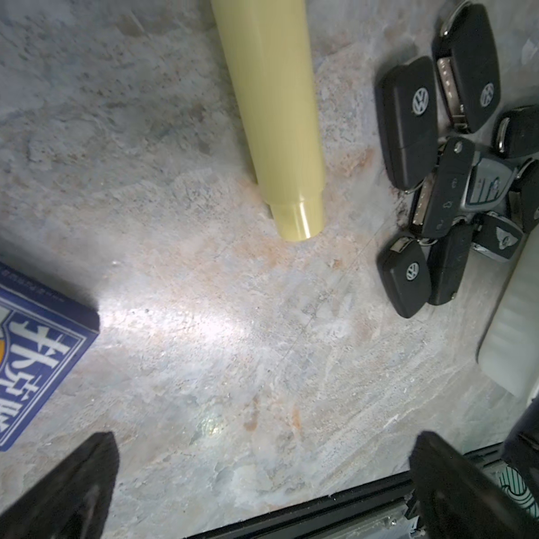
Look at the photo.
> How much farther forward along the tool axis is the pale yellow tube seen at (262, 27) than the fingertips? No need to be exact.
6 centimetres
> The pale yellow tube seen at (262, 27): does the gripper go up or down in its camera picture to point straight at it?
Up
